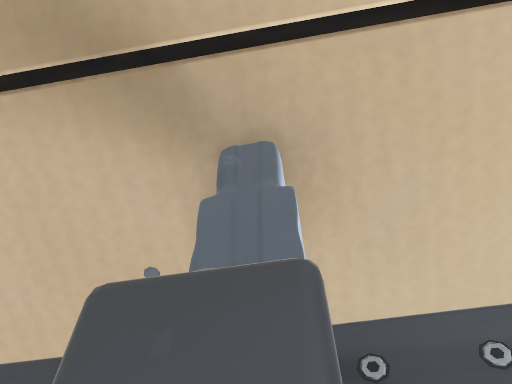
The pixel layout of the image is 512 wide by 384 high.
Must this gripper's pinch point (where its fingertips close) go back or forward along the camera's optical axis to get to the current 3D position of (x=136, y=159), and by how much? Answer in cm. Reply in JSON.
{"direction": "forward", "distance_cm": 2.0}

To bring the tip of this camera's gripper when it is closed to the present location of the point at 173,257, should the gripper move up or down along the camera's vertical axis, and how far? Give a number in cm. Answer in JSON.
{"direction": "down", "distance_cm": 3.5}

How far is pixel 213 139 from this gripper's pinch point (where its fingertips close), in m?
0.028

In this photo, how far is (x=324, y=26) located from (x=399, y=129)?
0.203m

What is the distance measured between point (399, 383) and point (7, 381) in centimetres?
6.4

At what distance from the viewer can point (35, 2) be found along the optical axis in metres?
0.159

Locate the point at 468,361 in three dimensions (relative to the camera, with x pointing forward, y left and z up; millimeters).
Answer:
(63, -31, -25)

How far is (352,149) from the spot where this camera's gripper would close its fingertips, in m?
0.044

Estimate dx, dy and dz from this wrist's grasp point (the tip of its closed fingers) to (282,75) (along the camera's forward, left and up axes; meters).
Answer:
(0.007, -0.011, 0.038)

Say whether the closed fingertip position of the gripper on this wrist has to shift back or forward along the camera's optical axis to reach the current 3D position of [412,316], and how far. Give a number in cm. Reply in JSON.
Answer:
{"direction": "back", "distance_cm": 8.7}

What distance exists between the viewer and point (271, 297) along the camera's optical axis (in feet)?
0.168

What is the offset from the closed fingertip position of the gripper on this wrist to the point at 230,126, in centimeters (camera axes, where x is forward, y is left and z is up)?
(1.4, 0.9, 2.0)

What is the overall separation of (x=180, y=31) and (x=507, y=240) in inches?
6.22

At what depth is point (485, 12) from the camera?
0.155 m

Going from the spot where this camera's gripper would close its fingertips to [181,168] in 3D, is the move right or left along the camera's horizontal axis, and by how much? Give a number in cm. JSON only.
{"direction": "left", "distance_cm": 3.0}

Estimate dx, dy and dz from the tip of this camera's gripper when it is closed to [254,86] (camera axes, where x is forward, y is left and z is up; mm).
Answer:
(9, 0, 35)

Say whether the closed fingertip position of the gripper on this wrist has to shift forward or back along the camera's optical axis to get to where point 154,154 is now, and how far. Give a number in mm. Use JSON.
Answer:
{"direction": "forward", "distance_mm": 19}

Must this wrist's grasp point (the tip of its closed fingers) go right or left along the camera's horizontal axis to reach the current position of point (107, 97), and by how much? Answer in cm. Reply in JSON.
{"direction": "left", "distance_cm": 5.7}

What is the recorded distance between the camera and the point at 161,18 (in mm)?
159

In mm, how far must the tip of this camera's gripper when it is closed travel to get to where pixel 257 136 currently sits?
22
